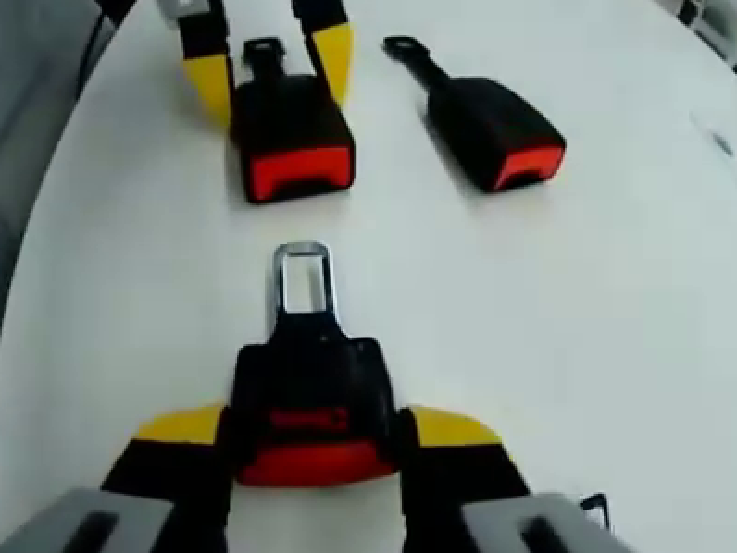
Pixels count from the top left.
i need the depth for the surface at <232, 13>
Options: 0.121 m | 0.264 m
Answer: 0.264 m
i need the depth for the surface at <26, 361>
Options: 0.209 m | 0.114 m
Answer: 0.114 m
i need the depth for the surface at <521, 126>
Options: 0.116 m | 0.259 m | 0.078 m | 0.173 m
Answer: 0.173 m
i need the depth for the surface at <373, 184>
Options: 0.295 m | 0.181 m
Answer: 0.181 m
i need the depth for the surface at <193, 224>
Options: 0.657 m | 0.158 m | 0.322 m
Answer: 0.158 m
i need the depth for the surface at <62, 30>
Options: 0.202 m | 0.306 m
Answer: 0.202 m
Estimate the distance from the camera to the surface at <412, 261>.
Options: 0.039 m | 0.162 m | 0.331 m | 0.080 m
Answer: 0.162 m
